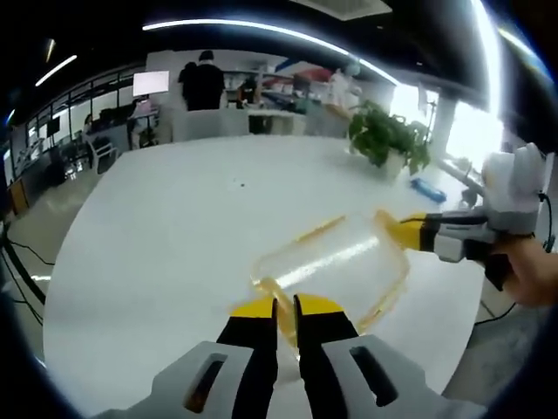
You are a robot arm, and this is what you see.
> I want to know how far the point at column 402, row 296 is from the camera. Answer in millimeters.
The estimated depth of the point at column 402, row 296 from the camera is 224 millimeters.
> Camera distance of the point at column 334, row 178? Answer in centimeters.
The range from the camera to the point at column 334, row 178 is 57.4 centimeters.
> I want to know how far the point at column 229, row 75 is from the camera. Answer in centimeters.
The point at column 229, row 75 appears at a camera distance of 320.4 centimeters.
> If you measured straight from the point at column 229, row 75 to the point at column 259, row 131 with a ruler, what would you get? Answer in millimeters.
As the crow flies, the point at column 229, row 75 to the point at column 259, row 131 is 1655 millimeters.
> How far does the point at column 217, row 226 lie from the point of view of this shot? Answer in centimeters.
Seen from the camera, the point at column 217, row 226 lies at a depth of 32.0 centimeters.
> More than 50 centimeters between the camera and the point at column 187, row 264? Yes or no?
no
